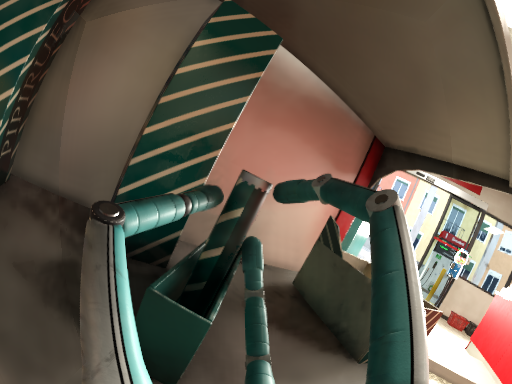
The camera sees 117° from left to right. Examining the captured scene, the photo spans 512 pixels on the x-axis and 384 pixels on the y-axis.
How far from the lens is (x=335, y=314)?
0.286 metres

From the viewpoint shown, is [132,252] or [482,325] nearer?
[132,252]

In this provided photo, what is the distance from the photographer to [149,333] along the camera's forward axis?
4.27 inches

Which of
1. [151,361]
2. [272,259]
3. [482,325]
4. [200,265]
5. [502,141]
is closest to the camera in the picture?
[151,361]

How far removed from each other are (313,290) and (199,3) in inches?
17.07

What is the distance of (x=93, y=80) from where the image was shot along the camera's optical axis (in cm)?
23.7

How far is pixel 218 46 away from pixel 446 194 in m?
19.229

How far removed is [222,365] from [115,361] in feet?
0.471

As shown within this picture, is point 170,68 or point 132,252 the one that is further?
point 170,68

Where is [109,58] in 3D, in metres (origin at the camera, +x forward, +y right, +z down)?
(0.238, -0.177, -0.161)

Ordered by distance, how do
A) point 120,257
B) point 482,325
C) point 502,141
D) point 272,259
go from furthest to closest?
point 482,325 → point 272,259 → point 502,141 → point 120,257

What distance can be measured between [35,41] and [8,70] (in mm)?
34

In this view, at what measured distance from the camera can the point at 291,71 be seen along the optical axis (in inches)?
13.92

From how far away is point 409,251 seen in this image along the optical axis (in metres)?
0.063

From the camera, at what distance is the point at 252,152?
1.198 feet

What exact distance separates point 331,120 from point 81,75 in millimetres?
390

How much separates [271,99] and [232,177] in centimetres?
12.9

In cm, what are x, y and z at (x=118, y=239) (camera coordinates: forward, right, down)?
(7.5, -4.6, 1.6)

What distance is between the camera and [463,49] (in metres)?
0.144

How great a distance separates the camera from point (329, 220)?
0.385 metres

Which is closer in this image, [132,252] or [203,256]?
[203,256]

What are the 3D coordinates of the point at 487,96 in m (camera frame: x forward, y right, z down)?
(0.169, 0.242, -0.100)

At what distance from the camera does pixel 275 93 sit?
0.353m
